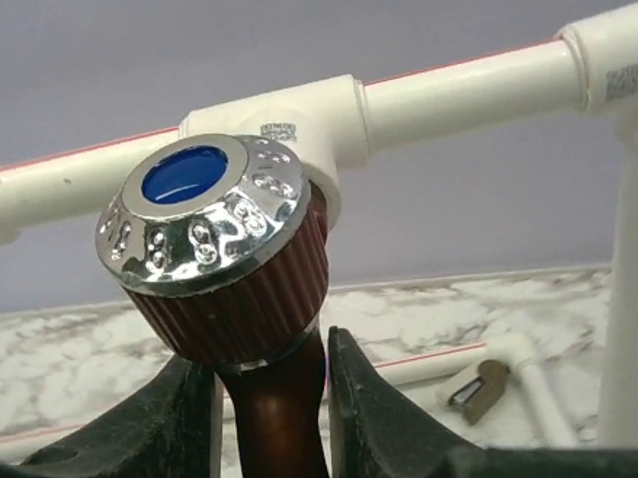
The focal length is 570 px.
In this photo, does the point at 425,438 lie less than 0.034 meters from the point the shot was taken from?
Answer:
No
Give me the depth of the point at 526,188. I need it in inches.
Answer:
Roughly 24.4 inches
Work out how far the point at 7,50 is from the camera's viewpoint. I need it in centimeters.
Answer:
Roughly 59.5 centimeters
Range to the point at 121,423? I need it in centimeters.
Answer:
Roughly 8.6 centimeters
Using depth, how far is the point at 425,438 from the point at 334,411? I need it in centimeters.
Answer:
Roughly 4.4 centimeters
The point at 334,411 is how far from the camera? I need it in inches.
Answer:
Roughly 4.8 inches
